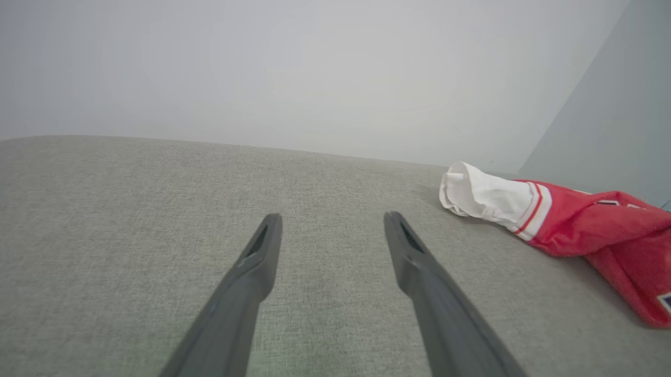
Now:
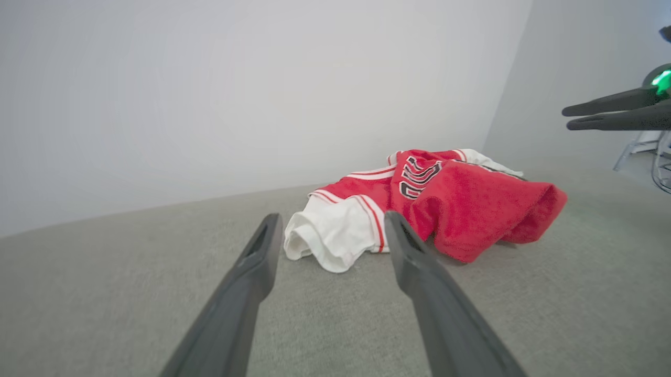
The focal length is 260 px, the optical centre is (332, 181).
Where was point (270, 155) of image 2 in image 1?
[310, 118]
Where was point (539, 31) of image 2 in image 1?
[614, 53]
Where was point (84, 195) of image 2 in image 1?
[124, 114]
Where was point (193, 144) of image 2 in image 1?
[239, 88]
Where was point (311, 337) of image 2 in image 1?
[339, 289]
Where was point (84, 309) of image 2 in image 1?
[111, 211]
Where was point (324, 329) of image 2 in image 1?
[353, 285]
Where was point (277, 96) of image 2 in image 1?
[332, 57]
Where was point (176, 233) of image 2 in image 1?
[211, 165]
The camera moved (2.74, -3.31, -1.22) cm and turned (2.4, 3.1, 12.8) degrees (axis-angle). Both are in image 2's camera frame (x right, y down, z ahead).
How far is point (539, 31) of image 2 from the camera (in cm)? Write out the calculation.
Match in image 1: (614, 53)
Lens distortion: too large to triangulate
Depth by eye: about 57.4 cm
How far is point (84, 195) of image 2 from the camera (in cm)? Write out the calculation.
Match in image 1: (124, 114)
Lens distortion: too large to triangulate
Depth by eye: about 40.1 cm
